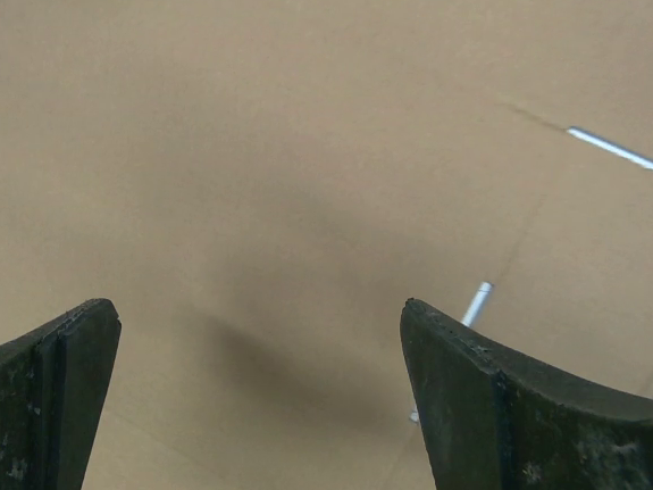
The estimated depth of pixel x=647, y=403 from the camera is 3.1 inches.
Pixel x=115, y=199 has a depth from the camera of 7.8 inches.
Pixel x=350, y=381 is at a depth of 7.6 inches.
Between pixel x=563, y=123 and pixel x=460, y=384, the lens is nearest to pixel x=460, y=384.
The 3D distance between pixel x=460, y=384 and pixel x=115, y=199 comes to 6.2 inches.
